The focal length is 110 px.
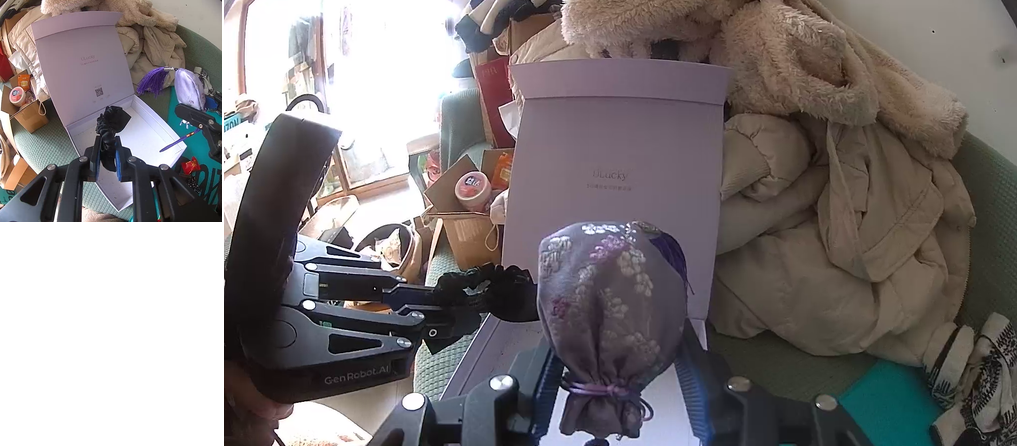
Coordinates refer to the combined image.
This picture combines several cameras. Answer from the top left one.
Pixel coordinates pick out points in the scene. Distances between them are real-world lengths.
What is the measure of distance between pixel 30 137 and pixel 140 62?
1.528 ft

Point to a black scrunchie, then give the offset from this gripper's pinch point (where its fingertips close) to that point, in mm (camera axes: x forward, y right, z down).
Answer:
(111, 119), offset (-14, 5, -24)

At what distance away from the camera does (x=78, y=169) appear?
61 mm

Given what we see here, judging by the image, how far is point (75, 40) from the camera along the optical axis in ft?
0.658

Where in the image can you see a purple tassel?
[153, 82]

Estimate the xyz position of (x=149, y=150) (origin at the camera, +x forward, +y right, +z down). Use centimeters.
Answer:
(26.4, 10.7, 10.8)

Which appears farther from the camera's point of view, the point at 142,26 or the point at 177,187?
the point at 142,26

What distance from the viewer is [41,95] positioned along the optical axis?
206 millimetres

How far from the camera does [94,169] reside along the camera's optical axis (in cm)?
6.8

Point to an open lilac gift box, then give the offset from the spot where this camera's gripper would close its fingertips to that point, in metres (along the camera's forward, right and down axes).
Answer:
[145,136], offset (0.159, 0.105, 0.042)

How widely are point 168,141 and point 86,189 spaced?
25.7cm

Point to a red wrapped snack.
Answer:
[191,165]

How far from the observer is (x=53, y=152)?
0.245 m

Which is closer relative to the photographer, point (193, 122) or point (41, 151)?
point (193, 122)

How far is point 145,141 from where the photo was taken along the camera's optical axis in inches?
11.03

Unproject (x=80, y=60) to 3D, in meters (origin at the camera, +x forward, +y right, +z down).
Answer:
(0.220, -0.070, -0.118)

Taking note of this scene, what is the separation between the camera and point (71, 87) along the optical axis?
0.223 metres

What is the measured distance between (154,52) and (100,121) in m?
0.361

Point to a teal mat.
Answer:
[194, 153]

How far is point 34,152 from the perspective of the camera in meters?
0.234

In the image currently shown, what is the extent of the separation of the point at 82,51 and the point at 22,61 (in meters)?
0.248

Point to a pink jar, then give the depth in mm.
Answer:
[17,95], 207 mm

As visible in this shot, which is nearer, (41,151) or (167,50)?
(41,151)
